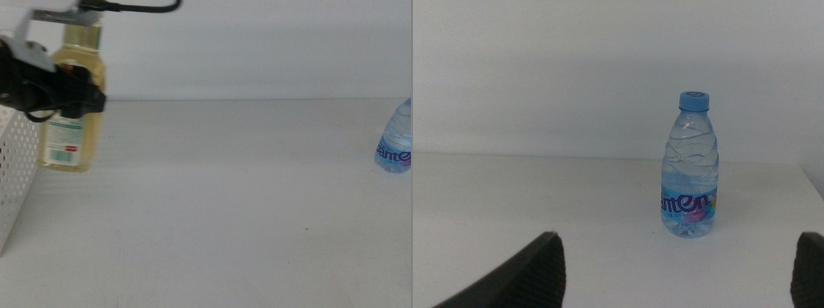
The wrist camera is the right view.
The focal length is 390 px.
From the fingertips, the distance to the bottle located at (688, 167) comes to 0.31 m.
